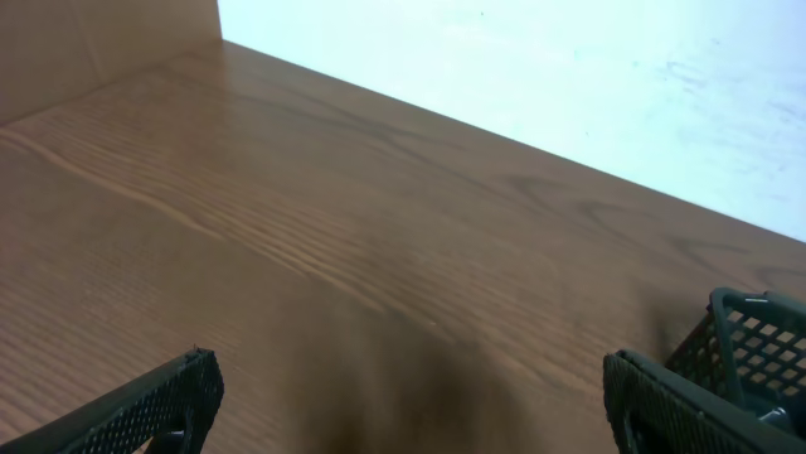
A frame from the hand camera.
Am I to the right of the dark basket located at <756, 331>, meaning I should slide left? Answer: No
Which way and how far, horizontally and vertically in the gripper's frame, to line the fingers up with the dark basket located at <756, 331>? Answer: Right 26.5 centimetres, down 13.3 centimetres
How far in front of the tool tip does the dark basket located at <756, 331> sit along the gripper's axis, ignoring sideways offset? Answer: 17.1 centimetres
